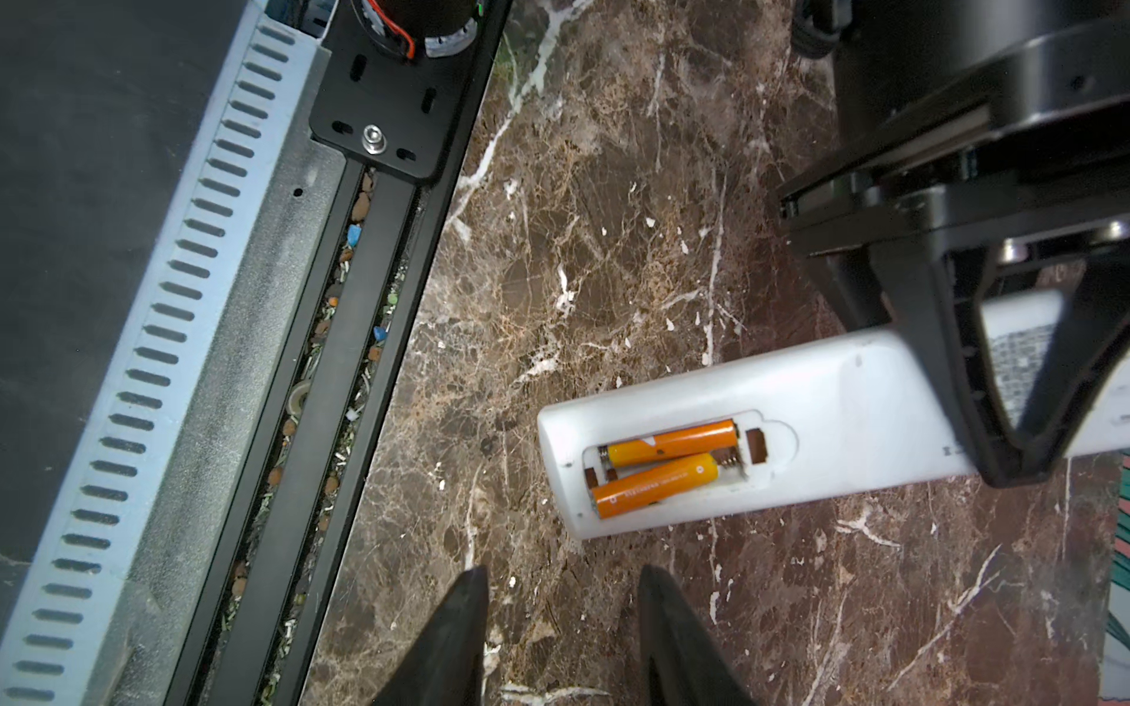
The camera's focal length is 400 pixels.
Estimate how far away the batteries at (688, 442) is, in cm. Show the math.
True span ≈ 4.7 cm
Edge pixels: (601, 460), (737, 432)
Span in pixels = √((737 - 601)² + (460 - 432)²) = 139 px
Depth = focal length · true span / span in pixels = 400 · 4.7 / 139 = 13.5 cm
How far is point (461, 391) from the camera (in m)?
0.243
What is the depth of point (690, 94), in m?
0.297
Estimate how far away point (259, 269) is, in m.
0.215
